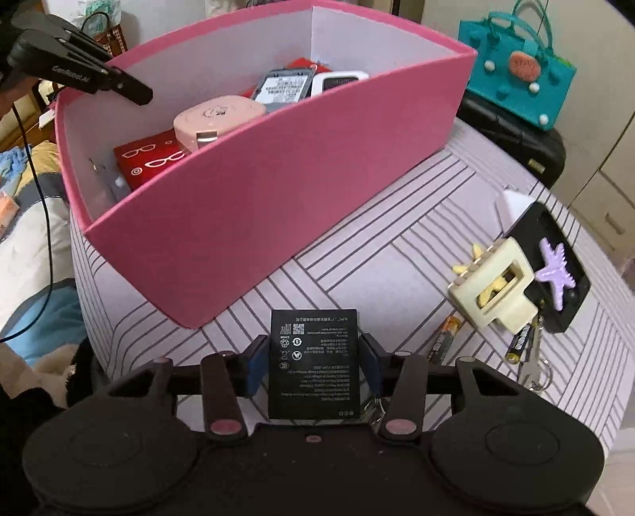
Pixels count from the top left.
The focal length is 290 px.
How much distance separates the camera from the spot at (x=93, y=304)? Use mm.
180
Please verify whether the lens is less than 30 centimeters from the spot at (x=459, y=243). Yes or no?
Yes
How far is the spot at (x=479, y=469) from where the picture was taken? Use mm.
40
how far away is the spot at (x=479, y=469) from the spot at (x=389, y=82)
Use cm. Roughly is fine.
16
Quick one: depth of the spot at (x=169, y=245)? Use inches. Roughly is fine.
4
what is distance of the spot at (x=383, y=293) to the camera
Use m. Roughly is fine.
0.19
